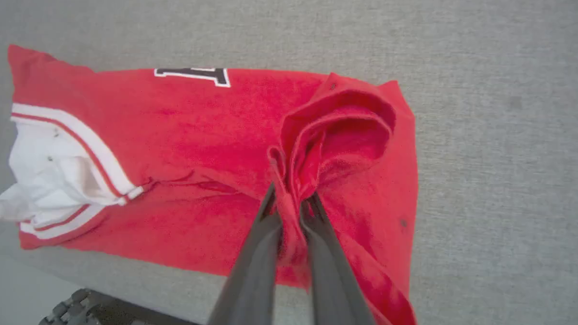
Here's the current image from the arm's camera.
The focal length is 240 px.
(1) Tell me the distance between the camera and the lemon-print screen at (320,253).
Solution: This photo doesn't show any lemon-print screen.
(2) Do you have the garment in sight?
Solution: Yep.
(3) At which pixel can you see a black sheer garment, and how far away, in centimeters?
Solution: This photo doesn't show any black sheer garment.
